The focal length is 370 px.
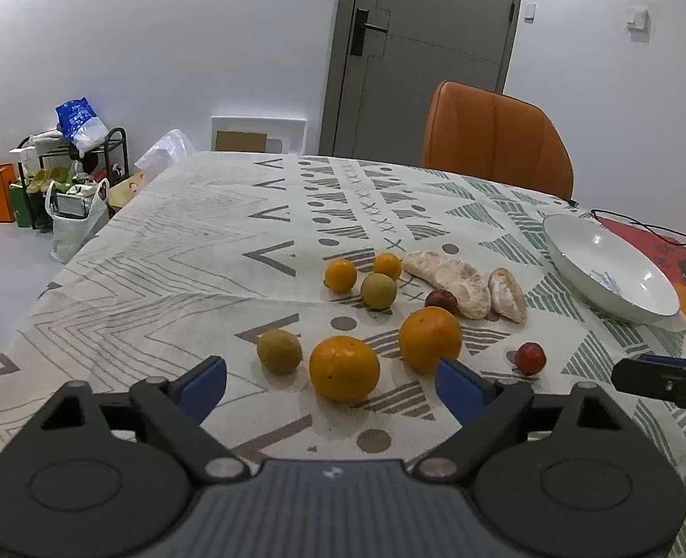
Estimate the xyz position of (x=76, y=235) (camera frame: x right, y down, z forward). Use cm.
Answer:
(-117.5, -18.8, 129.2)

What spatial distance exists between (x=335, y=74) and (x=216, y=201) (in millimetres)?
1417

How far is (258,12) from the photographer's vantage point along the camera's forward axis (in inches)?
50.47

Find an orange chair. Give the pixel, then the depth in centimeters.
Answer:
(493, 143), 83.1 centimeters

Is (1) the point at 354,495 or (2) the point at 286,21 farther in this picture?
(2) the point at 286,21

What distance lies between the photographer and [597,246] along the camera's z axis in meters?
0.41

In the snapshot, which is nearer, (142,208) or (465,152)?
(142,208)

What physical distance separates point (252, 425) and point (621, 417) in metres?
0.17

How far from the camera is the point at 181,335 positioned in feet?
0.71

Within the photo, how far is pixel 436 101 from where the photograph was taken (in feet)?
2.42

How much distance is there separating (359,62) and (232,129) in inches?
26.49

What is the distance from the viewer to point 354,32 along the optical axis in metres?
1.39

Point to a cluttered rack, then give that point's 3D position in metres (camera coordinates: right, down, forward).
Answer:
(66, 168), at (-1.425, -0.570, 1.419)

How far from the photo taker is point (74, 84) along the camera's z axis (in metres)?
1.29

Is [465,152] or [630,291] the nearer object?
[630,291]

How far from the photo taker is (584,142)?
1079mm

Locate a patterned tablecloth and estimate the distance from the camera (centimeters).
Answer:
[179,261], 27.8 centimeters

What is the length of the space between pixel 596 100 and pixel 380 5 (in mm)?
1019

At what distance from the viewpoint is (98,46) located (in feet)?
3.97

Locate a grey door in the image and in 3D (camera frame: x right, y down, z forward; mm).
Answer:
[424,45], at (393, -1100, 1439)

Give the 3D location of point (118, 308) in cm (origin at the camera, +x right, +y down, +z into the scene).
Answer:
(-15.9, 2.2, 22.5)
